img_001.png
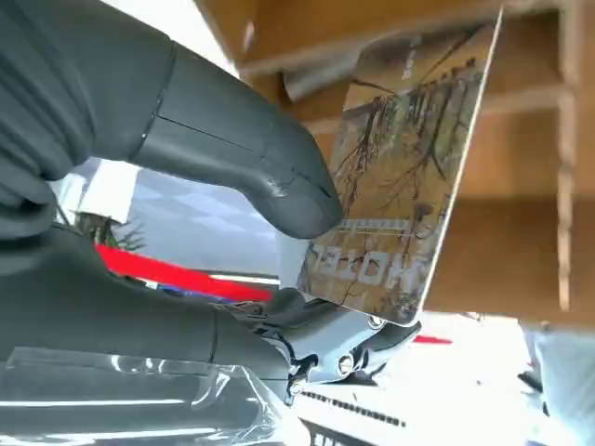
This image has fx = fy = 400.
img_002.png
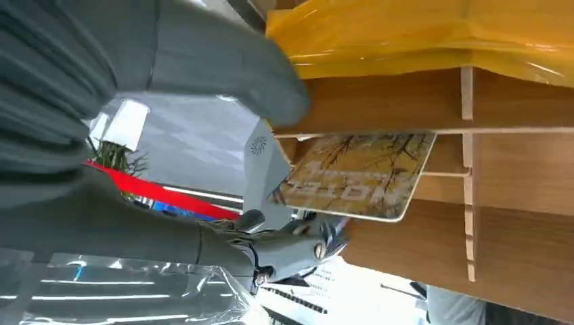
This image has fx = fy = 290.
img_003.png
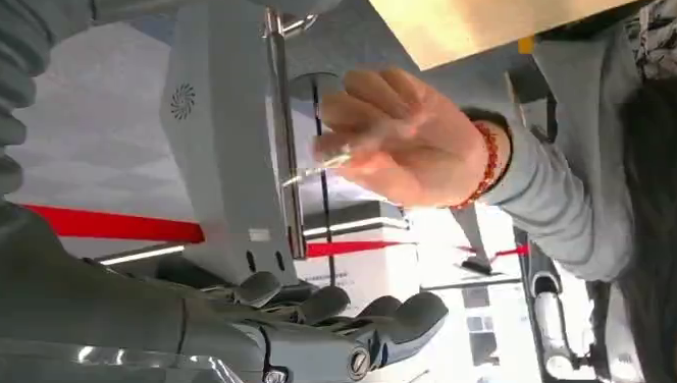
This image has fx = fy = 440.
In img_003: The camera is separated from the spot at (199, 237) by 1.0 meters.
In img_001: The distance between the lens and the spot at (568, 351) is 0.6 meters.
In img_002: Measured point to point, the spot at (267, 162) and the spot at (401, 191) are 1.1 meters apart.
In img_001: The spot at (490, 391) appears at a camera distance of 4.0 meters.
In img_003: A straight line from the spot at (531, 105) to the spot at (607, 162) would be 2.3 meters long.
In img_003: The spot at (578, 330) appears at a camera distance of 1.7 meters.
